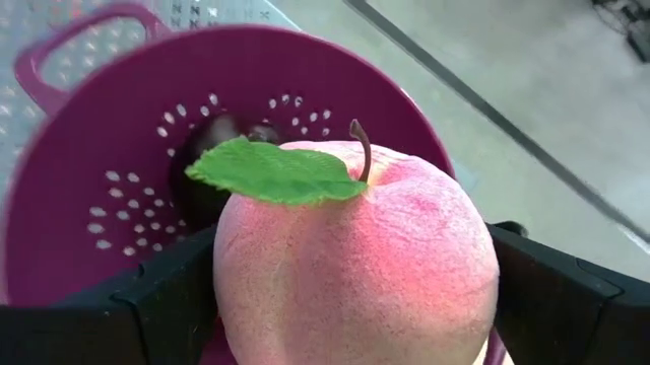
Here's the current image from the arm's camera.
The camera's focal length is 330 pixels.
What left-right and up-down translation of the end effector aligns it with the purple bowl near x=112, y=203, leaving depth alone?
Left 8.8 centimeters, up 0.6 centimeters
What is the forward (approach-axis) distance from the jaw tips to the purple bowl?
About 1.4 centimeters
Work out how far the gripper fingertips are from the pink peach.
About 3.7 centimeters
